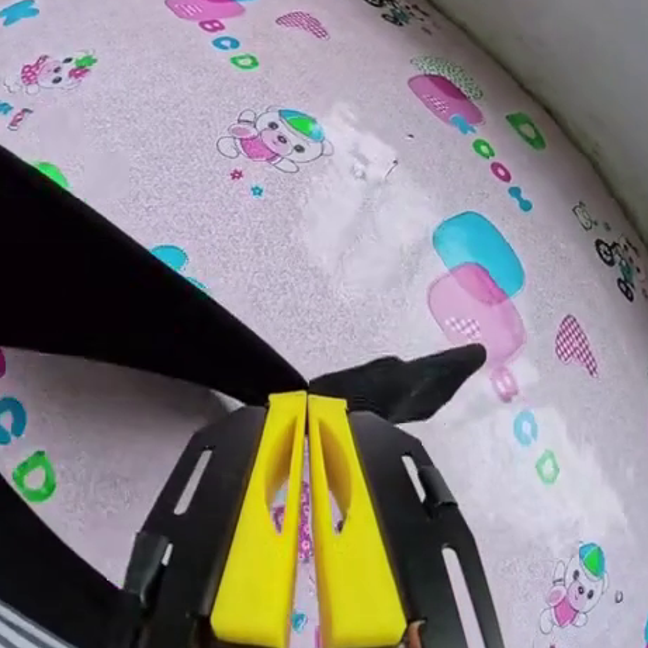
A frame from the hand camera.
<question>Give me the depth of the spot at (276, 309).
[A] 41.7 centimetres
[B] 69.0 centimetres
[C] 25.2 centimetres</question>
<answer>A</answer>
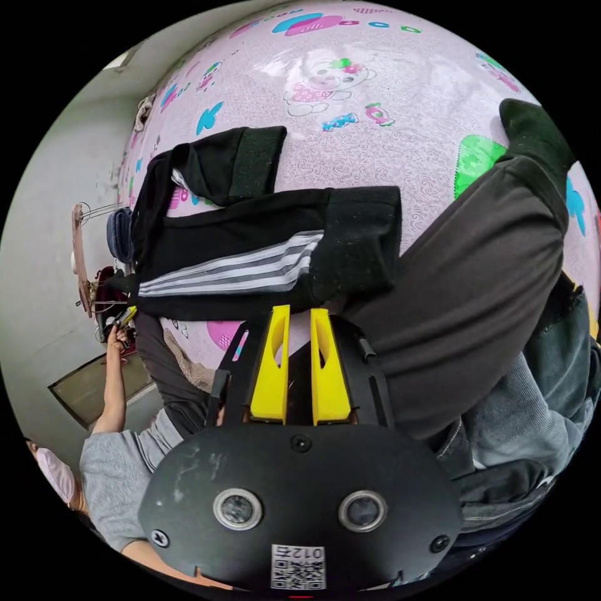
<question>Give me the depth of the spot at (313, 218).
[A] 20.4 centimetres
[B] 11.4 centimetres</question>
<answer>A</answer>
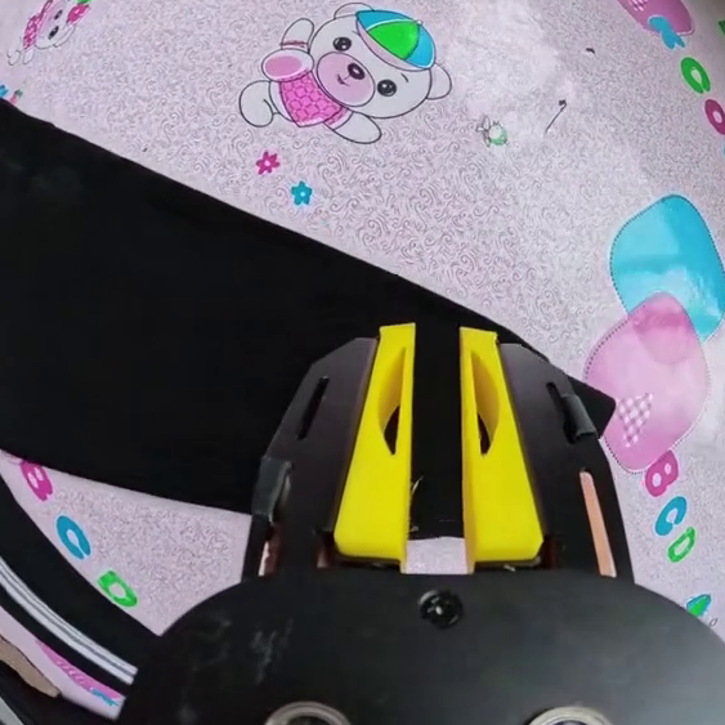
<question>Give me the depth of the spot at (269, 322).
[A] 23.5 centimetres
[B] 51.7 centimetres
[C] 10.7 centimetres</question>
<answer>A</answer>
